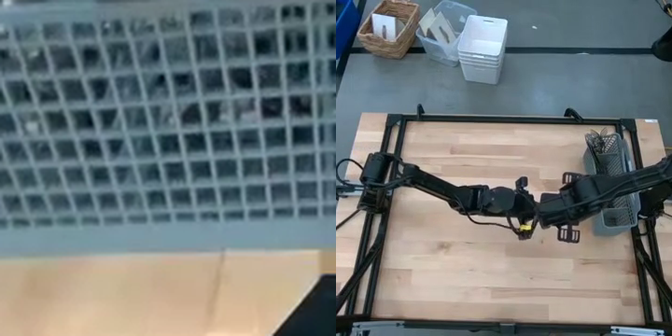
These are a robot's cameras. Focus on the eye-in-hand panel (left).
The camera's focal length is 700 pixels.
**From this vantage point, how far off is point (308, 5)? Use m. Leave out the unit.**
0.255

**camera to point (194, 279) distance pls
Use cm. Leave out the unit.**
32.2

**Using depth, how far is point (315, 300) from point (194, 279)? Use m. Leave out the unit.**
0.234

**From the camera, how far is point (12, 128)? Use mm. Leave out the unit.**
316

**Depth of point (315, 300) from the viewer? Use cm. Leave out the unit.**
9.1

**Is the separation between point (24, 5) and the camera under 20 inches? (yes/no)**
yes

